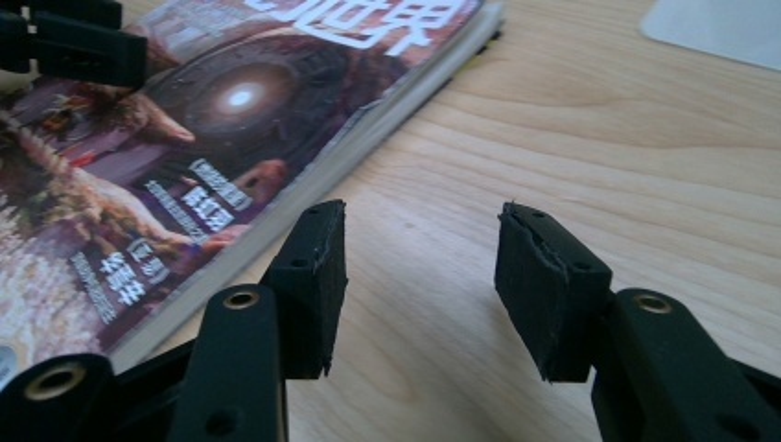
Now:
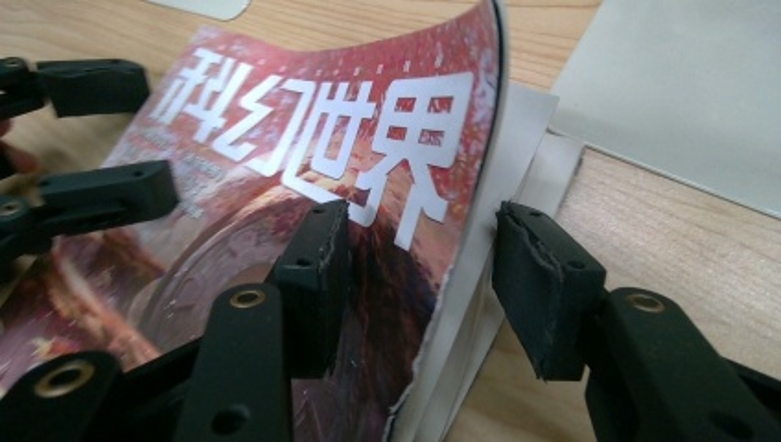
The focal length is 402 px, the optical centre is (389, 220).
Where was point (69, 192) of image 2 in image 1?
moved
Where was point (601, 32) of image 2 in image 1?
out of view
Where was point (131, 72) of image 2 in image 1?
out of view
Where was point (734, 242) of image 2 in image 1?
out of view
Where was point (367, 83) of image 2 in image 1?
out of view
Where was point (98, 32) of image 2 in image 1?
out of view
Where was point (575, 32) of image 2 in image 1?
out of view
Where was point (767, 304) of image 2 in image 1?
out of view
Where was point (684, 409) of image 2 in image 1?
on the gripper
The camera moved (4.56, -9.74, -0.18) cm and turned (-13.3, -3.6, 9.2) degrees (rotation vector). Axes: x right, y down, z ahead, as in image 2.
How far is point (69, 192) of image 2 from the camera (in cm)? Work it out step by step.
In image 1: it moved, so can't triangulate
Estimated depth ≈ 13.1 cm
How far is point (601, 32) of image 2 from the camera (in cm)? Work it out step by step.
In image 1: out of view, so can't triangulate
Estimated depth ≈ 13.9 cm
